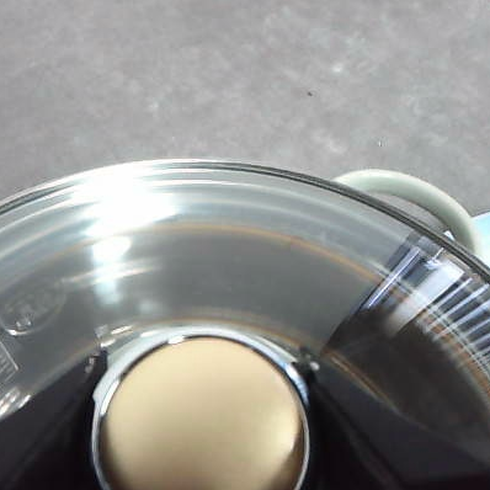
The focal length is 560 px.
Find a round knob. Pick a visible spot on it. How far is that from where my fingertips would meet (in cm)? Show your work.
Where the fingertips would meet: pixel (200, 368), depth ≈ 13.3 cm
Round knob: pixel (204, 436), depth ≈ 10.0 cm
Forward = object depth - fingertip depth = 10.0 - 13.3 = -3.3 cm
Right of the fingertips ≈ 0.1 cm
Down from the fingertips ≈ 0.5 cm
Total distance = sqrt(forward^2 + right^2 + down^2) = sqrt((-3.3)^2 + 0.1^2 + 0.5^2) = 3.3 cm
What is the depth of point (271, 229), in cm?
20.9
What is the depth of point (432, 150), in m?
0.41
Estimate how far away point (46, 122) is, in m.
0.43
